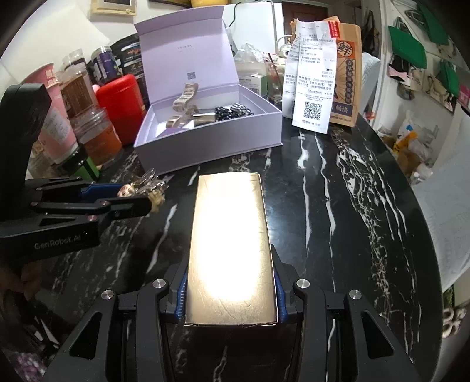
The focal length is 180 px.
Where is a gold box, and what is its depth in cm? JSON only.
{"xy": [231, 274], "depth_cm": 8.6}
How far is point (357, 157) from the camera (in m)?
0.25
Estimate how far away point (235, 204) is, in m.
0.11
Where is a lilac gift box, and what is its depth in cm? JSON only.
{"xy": [196, 52], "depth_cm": 32.8}
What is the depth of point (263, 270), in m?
0.09
